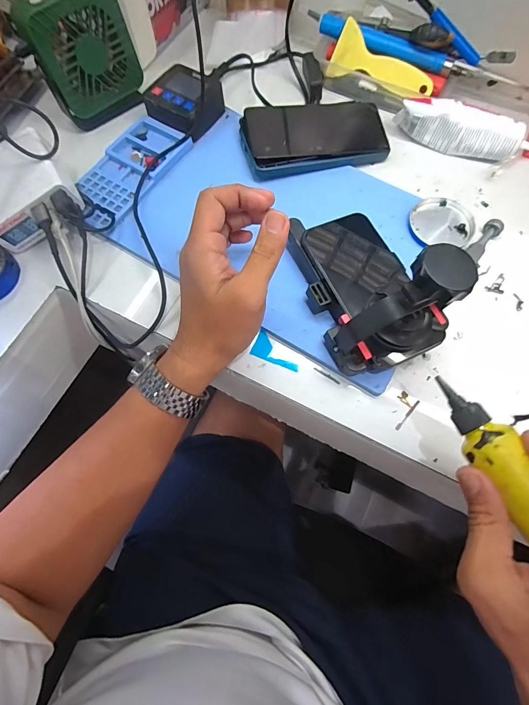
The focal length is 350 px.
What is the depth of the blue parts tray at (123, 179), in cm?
38.1
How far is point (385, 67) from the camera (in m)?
0.404
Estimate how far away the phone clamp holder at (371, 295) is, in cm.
28.7
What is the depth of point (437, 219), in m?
0.355
